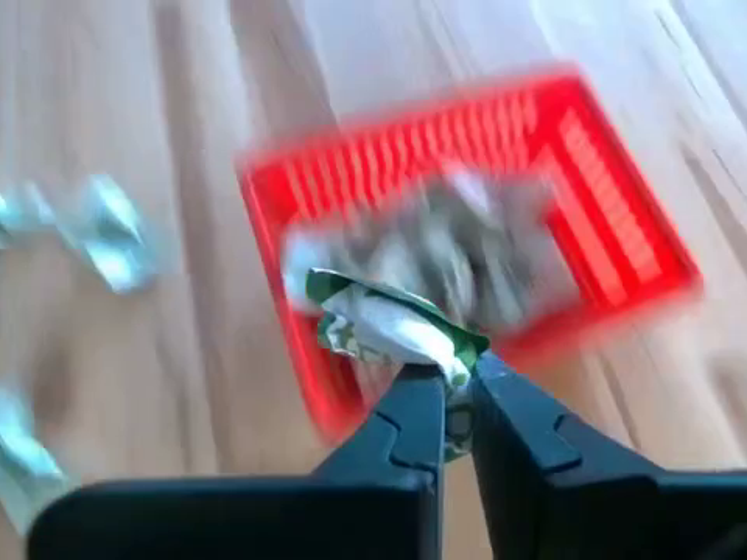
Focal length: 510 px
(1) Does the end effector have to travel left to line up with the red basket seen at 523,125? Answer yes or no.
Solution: No.
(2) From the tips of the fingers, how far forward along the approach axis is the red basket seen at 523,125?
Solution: 5.8 inches.
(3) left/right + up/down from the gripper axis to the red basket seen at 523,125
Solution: 1.6 inches right, then 1.6 inches up.
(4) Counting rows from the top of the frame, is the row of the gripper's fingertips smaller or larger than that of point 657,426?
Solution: Smaller.
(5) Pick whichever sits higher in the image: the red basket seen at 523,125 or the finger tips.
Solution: The red basket seen at 523,125.
